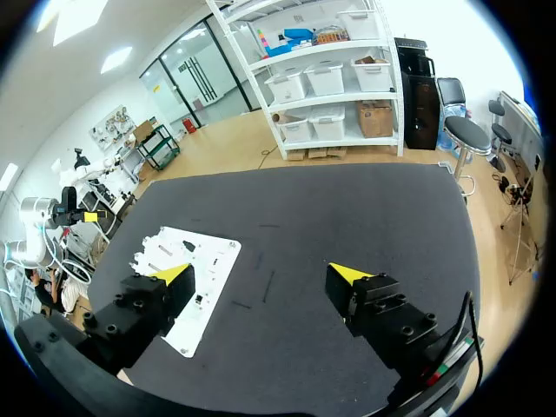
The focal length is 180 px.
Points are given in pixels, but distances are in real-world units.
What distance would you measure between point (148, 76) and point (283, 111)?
355.4 cm

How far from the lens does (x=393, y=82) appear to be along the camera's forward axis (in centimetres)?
87.9

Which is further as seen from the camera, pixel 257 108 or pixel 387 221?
pixel 257 108

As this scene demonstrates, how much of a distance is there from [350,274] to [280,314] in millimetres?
208

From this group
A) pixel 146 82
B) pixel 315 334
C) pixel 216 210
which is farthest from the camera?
pixel 146 82

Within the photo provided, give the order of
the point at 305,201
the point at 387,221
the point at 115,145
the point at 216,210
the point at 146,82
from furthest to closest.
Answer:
the point at 146,82 → the point at 115,145 → the point at 216,210 → the point at 305,201 → the point at 387,221

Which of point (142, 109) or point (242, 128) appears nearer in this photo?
point (242, 128)

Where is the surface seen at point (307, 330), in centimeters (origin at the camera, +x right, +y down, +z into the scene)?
(5.7, 18.1, 21.1)

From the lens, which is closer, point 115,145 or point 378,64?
point 378,64

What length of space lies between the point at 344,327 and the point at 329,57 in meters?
1.721

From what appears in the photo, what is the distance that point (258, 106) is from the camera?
9.711 feet

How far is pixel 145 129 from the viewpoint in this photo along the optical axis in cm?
250.0

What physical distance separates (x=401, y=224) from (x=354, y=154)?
1.310 metres

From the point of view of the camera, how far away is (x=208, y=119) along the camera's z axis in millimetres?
3351

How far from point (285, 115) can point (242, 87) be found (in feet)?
6.353

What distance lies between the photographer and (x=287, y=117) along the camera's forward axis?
4.635 ft

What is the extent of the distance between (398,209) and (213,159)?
2241 millimetres

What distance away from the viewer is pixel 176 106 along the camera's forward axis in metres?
3.172

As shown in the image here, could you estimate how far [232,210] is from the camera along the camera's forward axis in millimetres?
438

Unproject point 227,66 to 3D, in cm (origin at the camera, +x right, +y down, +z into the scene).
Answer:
(-69.0, -232.2, 243.3)

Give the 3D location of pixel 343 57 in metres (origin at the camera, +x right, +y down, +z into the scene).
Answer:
(0.623, -1.199, 1.062)

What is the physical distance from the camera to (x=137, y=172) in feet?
9.231

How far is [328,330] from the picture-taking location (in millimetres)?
200
